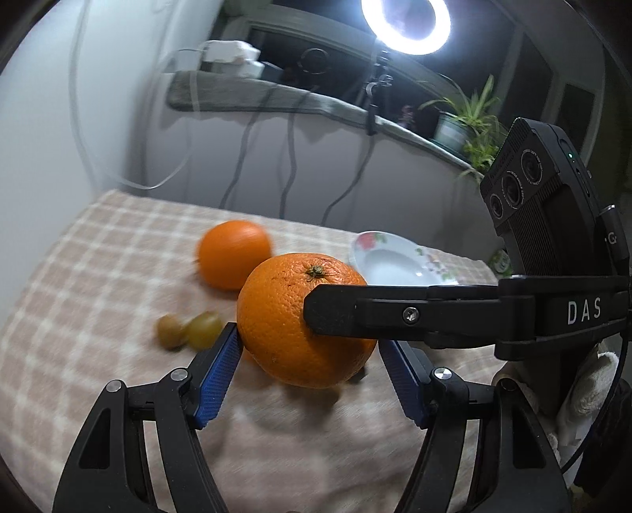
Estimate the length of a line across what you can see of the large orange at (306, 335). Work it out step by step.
Actual size ≈ 6.5 cm
Opposite edges: (292, 252), (316, 389)
Size in pixels = √((316 − 292)² + (389 − 252)²) = 139 px
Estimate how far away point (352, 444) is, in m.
0.141
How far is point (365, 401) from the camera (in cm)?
17.3
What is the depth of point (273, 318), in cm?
9.4
